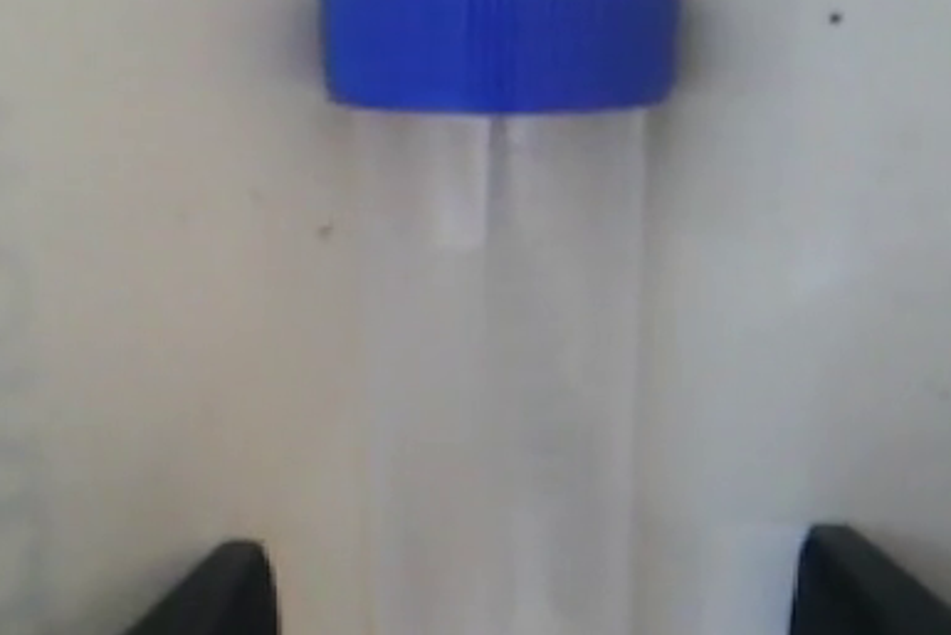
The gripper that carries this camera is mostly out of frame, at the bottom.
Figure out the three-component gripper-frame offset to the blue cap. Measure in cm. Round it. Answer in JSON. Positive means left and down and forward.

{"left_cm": 1, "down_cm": -6, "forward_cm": 0}

